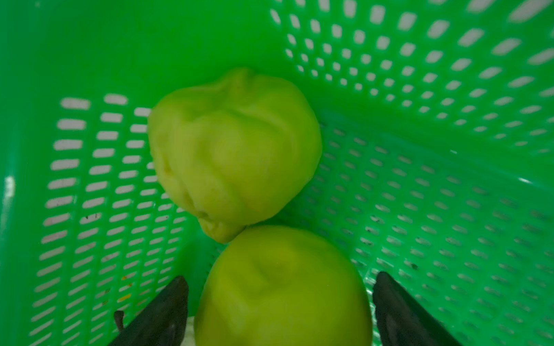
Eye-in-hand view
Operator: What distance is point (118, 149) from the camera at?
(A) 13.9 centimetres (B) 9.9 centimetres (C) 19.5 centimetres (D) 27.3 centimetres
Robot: B
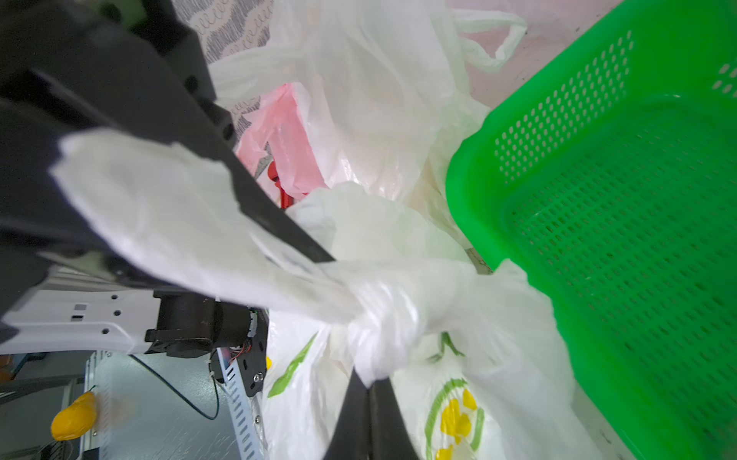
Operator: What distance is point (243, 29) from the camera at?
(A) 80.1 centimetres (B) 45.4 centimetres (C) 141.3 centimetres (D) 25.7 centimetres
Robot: B
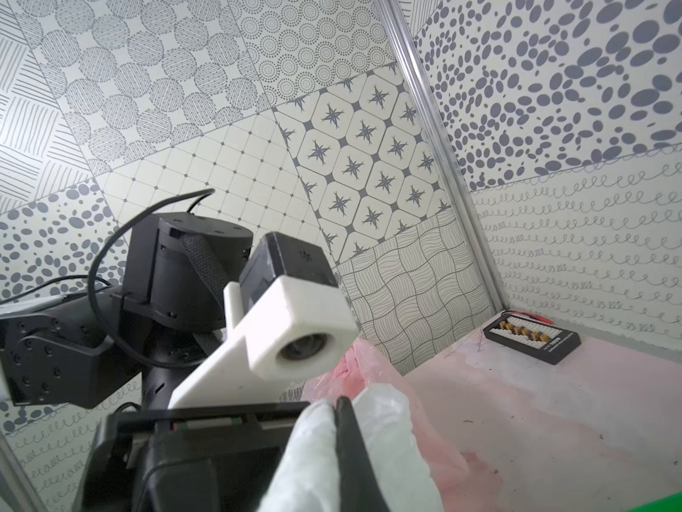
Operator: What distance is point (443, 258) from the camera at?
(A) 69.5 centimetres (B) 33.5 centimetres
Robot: A
